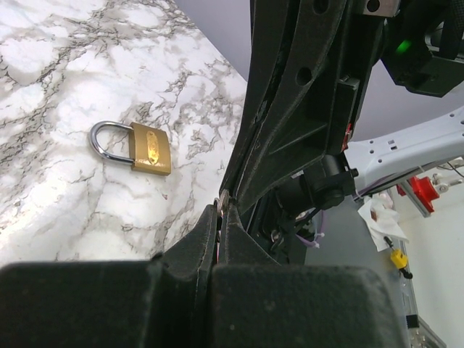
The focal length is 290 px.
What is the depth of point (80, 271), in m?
0.033
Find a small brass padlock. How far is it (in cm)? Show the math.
Position in the image: (148, 144)
Opposite edges: (89, 137), (170, 153)
Apparent span = sqrt((170 - 89)^2 + (153 - 137)^2) = 83 px
Actual span ≈ 9.9 cm
Distance = focal length * actual span / apparent span = 290 * 9.9 / 83 = 34.6 cm
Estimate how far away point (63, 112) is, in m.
0.321
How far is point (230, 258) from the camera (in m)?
0.081
